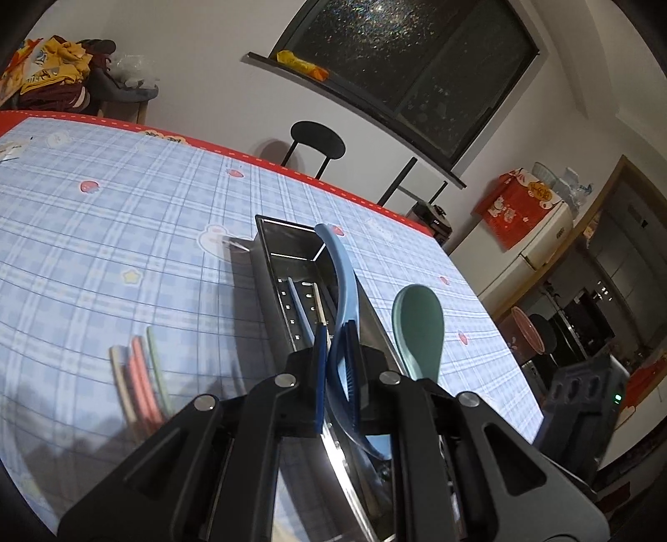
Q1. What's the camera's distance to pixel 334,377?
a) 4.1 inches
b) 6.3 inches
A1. a

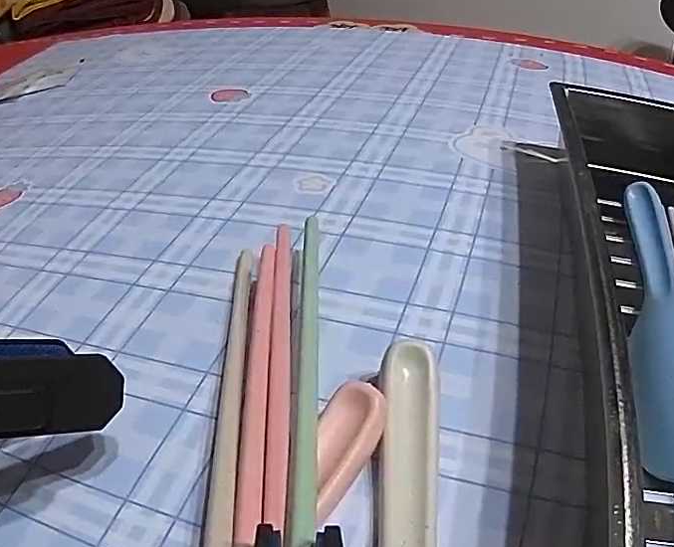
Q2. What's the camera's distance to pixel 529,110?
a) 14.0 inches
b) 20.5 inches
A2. a

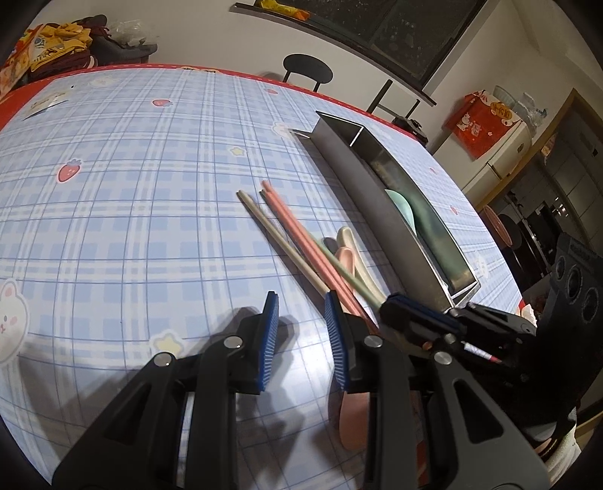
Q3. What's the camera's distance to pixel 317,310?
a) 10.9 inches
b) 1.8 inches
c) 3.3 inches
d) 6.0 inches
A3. d

